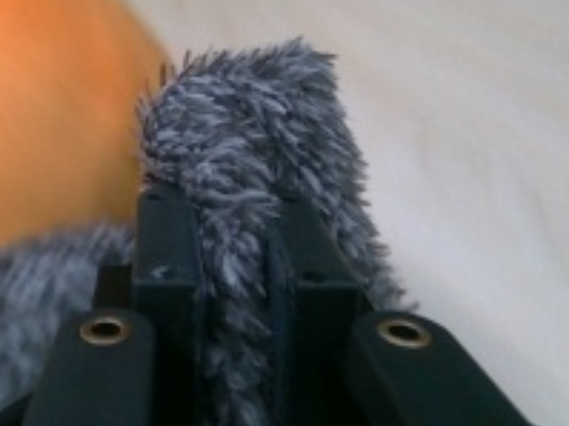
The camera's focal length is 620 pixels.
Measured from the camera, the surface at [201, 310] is 0.08 m away.
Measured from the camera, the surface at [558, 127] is 0.21 m away.
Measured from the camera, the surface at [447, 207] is 0.19 m away.
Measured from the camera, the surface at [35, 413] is 0.06 m away.
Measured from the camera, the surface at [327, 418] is 0.08 m away.
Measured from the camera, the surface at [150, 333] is 0.07 m away.
